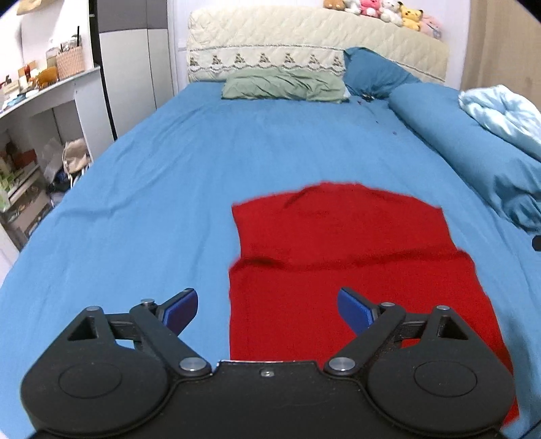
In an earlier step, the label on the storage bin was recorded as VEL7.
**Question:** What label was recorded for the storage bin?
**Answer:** The label recorded for the storage bin was VEL7.

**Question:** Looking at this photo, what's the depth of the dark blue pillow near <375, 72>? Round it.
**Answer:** about 116 cm

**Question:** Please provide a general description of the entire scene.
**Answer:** A red garment lies spread out on a bed covered with a blue sheet, with the dark jaws of a gripper visible in the foreground. Pillows rest near a cream quilted headboard, and a row of plush toys sits above it. Blue bedding is bunched along the right side, while a cluttered shelf or desk area stands to the left.

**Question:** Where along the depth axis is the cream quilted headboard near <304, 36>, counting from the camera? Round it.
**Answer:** about 118 cm

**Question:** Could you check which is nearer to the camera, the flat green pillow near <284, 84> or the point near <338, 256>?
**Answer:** the point near <338, 256>

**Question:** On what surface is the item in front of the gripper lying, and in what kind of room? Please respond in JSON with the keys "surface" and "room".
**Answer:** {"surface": "bed with a blue sheet", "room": "bedroom"}

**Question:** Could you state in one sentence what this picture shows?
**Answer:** The picture shows a gripper's view of a red piece of clothing laid out on a neatly covered bed in a bedroom.

